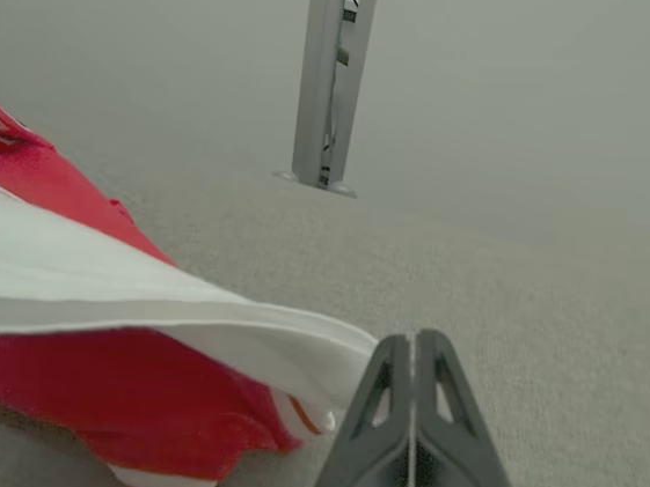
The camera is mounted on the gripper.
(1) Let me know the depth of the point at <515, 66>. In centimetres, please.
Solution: Somewhere near 63.6 cm.
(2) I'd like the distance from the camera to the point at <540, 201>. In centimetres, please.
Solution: Roughly 69.6 cm.
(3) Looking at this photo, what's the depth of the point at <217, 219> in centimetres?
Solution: Somewhere near 36.7 cm.
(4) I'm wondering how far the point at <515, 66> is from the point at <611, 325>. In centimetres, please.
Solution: Around 38.3 cm, point to point.
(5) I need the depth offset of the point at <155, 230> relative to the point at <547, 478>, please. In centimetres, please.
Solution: Close to 10.9 cm.
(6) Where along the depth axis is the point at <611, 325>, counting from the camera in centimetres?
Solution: Roughly 34.8 cm.
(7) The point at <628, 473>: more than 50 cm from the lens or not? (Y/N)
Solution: N
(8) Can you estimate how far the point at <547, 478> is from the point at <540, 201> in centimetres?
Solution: About 52.1 cm, straight-line.
